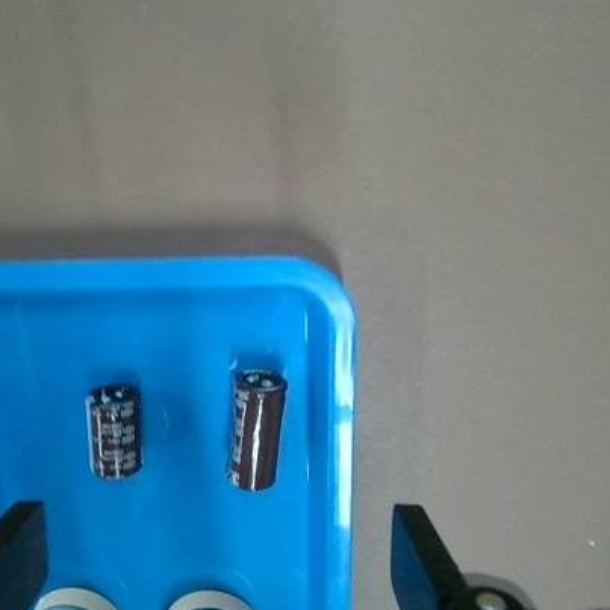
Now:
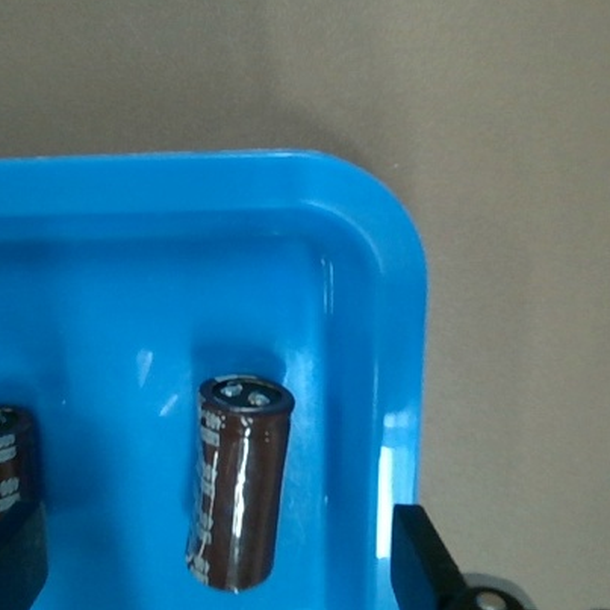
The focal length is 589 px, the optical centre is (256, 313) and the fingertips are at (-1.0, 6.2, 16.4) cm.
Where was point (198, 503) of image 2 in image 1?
[233, 440]
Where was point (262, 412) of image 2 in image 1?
[269, 391]
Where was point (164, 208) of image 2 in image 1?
[216, 288]
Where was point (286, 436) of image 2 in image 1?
[283, 405]
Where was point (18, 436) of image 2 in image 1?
[134, 402]
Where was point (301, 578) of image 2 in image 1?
[294, 489]
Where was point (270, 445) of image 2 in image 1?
[273, 409]
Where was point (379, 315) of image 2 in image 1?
[330, 344]
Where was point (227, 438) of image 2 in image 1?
[250, 405]
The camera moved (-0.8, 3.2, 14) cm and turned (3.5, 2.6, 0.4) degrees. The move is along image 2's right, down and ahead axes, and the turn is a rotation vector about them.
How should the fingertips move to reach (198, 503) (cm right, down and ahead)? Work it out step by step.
In image 1: (233, 440)
Lens distortion: small
With the camera's turn undone = (233, 440) rotated by (-3.5, -2.6, -0.4) degrees = (207, 479)
Shift in y = 479 - 503 = -24 px
Pixels from centre = 479 - 313 = 166 px
Depth = (focal length * move down - pixels from centre * move ahead) / shift = (589 * 3.2 - 166 * 14) / (-24) = (1884.8 - 2324) / (-24) = -439.2 / (-24) = 18.3 cm
Right of the camera = (x - centre x) * depth / focal length = (198 - 256) * 18.3 / 589 = -1.8 cm
Down from the camera = (y - centre y) * depth / focal length = (503 - 313) * 18.3 / 589 = 5.9 cm
Offset = (right, down, depth) - fingertips = (-1.8, 5.9, 18.3) - (-1.0, 6.2, 16.4) = (-0.8, -0.3, 1.9) cm
Would closing now pinch that exact spot? no
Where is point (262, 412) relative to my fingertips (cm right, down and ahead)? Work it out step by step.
In image 1: (269, 391)
Lens distortion: small, but the shift is too small to rely on once the turn is undone
Estimated depth: about 16.4 cm
Right of the camera = (x - centre x) * depth / focal length = (262 - 256) * 16.4 / 589 = 0.2 cm
Down from the camera = (y - centre y) * depth / focal length = (412 - 313) * 16.4 / 589 = 2.8 cm
Offset = (right, down, depth) - fingertips = (0.2, 2.8, 16.4) - (-1.0, 6.2, 16.4) = (1.2, -3.4, 0.0) cm
Would closing now pinch that exact spot? no
